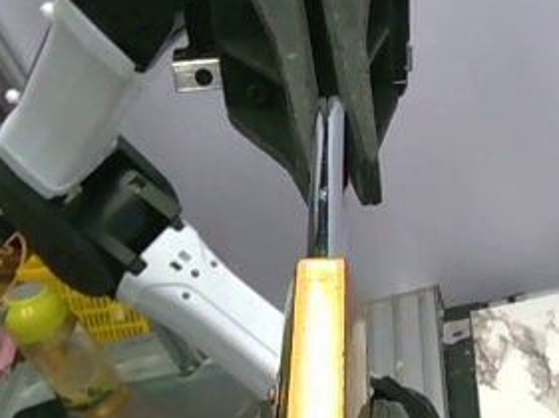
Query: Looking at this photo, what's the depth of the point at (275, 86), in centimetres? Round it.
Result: About 25 centimetres from the camera.
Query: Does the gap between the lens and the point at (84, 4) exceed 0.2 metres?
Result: yes
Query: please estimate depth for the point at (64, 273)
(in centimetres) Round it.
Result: The camera is 57 centimetres from the point at (64, 273).
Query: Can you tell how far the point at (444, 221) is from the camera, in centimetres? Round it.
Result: 82 centimetres from the camera.
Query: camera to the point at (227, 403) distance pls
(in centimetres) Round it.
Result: It's about 84 centimetres away.
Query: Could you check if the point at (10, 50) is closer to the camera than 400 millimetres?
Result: no
